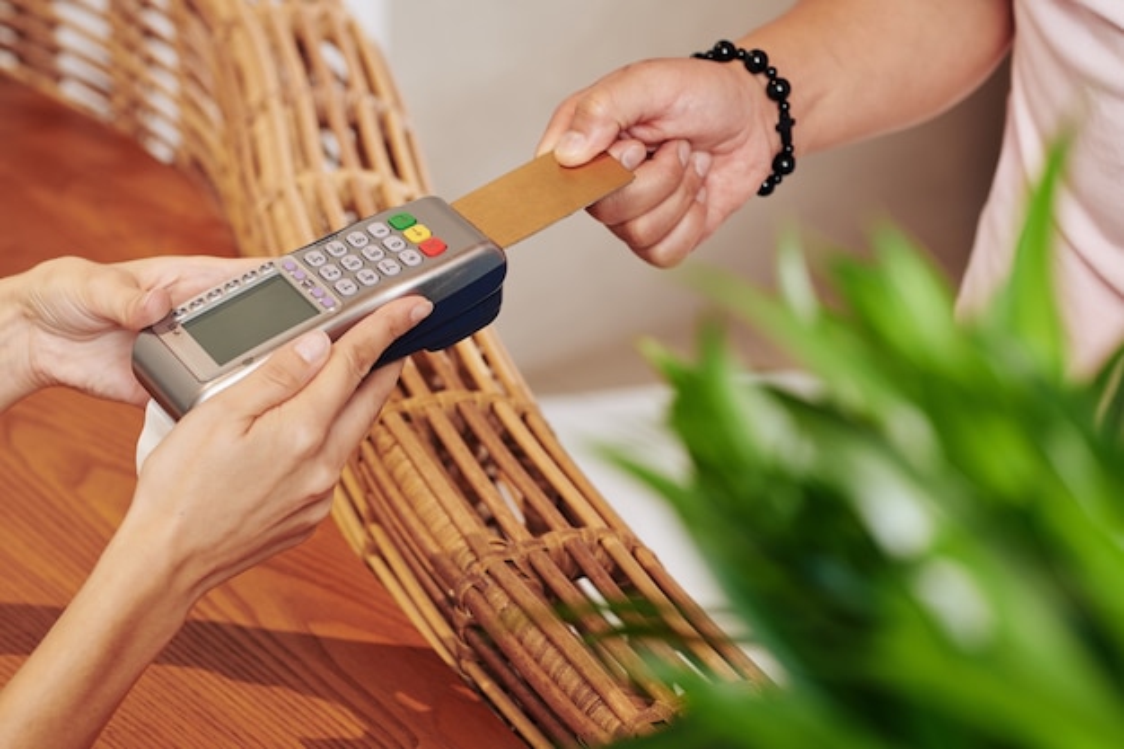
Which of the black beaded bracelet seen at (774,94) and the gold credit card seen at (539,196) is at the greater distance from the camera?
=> The more distant is the black beaded bracelet.
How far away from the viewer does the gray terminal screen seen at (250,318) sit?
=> The gray terminal screen seen at (250,318) sits about 0.798 m away.
